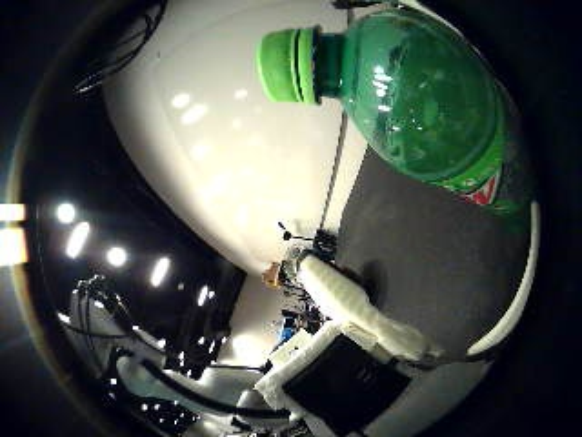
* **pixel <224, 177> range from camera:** 1.21m
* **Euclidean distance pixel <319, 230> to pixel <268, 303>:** 5.46m
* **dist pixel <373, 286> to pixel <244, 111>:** 0.99m
